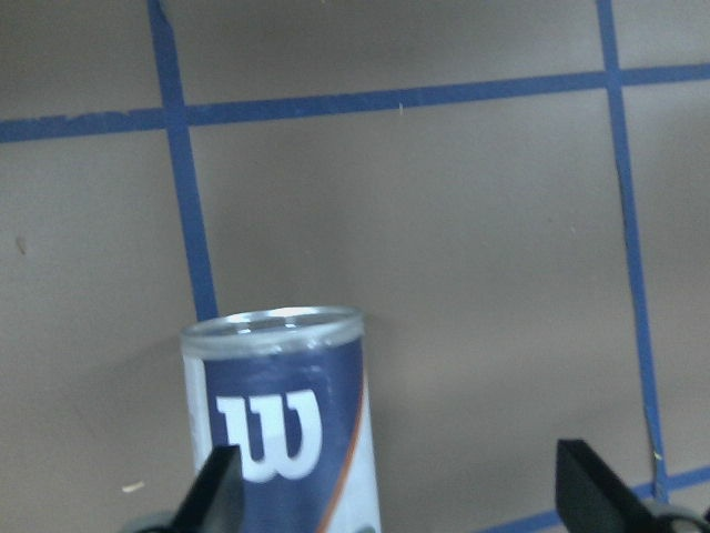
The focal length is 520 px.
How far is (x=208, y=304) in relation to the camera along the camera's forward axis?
24.5 centimetres

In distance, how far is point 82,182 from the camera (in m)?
0.231

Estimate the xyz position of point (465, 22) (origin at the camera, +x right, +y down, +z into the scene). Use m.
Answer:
(0.058, -0.130, 0.272)

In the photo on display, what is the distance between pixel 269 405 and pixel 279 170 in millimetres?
111

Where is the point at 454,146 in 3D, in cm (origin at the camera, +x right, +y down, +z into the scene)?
(5.2, -6.5, 27.2)

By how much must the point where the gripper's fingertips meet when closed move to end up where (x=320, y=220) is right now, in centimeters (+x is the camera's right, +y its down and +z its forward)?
(-3.0, -8.2, 9.6)

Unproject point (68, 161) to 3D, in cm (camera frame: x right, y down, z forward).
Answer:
(-12.9, -4.8, 23.0)

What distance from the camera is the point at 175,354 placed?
0.243m

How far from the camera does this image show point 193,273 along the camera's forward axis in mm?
243

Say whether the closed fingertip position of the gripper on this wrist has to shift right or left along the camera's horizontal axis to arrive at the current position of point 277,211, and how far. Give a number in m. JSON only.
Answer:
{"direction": "left", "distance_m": 0.051}

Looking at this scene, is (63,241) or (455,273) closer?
(63,241)

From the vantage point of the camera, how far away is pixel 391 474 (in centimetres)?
26.9

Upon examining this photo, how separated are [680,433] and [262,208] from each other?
11.10 inches

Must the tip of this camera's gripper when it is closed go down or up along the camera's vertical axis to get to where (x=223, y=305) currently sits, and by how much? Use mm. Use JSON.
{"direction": "up", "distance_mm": 40}

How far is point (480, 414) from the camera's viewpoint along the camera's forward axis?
28.0 cm

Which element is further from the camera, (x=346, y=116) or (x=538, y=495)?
(x=538, y=495)

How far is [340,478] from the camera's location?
0.223 m

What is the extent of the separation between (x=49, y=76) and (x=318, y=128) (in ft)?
0.400

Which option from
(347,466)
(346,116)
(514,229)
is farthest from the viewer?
(514,229)

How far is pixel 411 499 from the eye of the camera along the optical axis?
272 mm

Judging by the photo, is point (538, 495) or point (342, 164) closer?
point (342, 164)

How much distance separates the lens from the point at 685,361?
1.020ft

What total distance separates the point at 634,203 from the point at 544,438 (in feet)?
0.475

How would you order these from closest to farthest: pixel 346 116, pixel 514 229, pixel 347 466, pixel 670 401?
pixel 347 466 → pixel 346 116 → pixel 514 229 → pixel 670 401

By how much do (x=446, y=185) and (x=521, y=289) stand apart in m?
0.071

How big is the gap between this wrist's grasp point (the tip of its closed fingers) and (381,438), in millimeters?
111

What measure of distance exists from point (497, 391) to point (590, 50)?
0.651 ft
